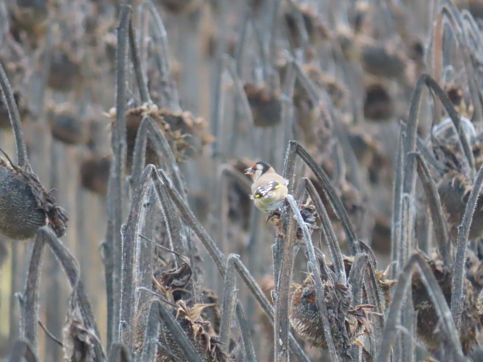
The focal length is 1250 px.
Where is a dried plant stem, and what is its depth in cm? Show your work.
Pixel: (117, 172)
Edge pixels: (111, 345), (125, 5)
Span in the image = sqrt((125 - 111)^2 + (345 - 5)^2) = 340 px
Actual span: about 67.4 cm
Depth = focal length * actual span / span in the image = 1250 * 67.4 / 340 = 247.8 cm
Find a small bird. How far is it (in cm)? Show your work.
Pixel: (267, 187)
Edge pixels: (258, 162), (275, 210)
Span in the image = sqrt((275 - 258)^2 + (210 - 162)^2) = 51 px
Actual span: about 8.5 cm
Depth = focal length * actual span / span in the image = 1250 * 8.5 / 51 = 208.3 cm
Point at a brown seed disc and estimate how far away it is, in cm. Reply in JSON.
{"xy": [10, 203], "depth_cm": 230.0}
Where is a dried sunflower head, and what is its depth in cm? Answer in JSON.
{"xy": [198, 341], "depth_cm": 205.0}
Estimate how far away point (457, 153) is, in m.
2.515
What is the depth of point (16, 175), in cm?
231.5
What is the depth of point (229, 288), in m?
2.216
